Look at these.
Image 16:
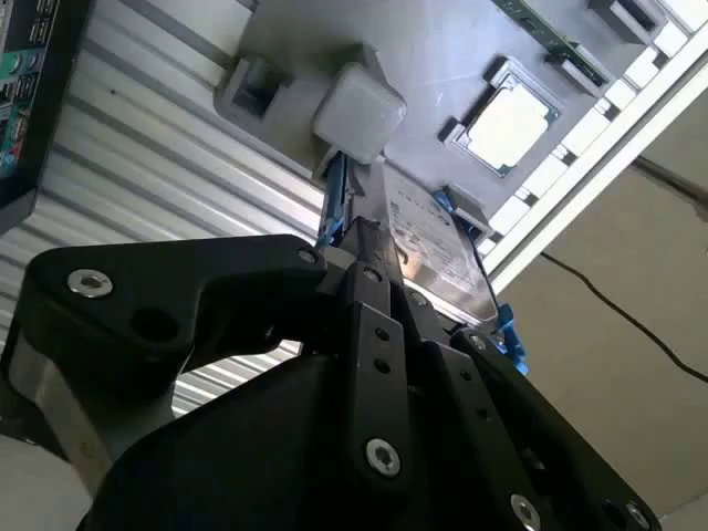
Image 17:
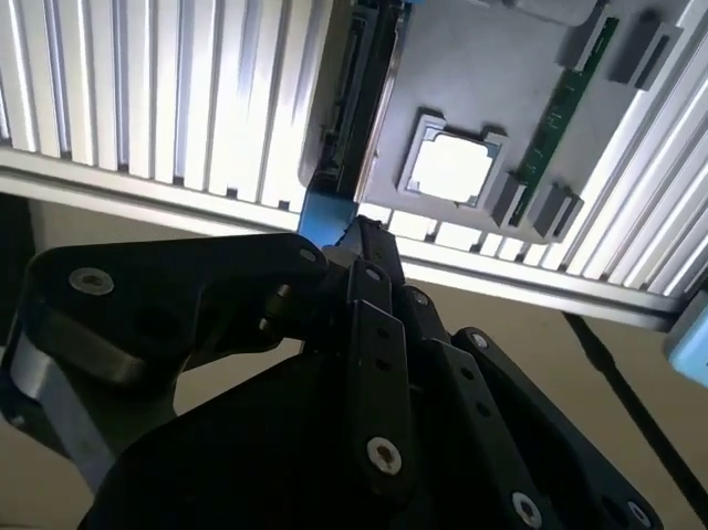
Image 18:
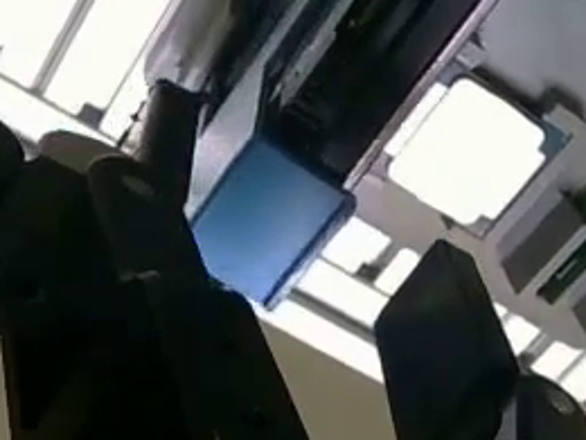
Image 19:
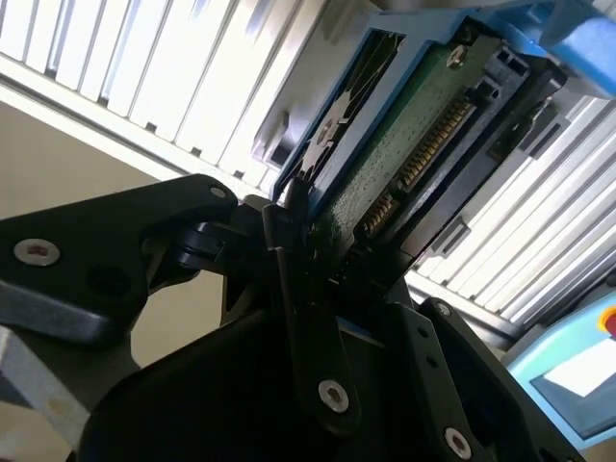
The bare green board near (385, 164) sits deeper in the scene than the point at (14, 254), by 1.7 inches.
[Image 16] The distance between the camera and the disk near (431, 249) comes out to 9.3 inches.
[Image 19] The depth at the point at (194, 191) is 4.2 inches.
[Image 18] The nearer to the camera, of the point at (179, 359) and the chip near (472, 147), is the point at (179, 359).
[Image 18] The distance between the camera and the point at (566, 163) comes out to 12.1 inches.
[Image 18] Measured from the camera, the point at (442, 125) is 11.4 inches away.
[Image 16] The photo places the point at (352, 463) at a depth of 2.4 inches.
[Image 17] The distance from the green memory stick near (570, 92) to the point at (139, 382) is 11.6 inches.
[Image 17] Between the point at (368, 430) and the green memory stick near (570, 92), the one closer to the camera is the point at (368, 430).
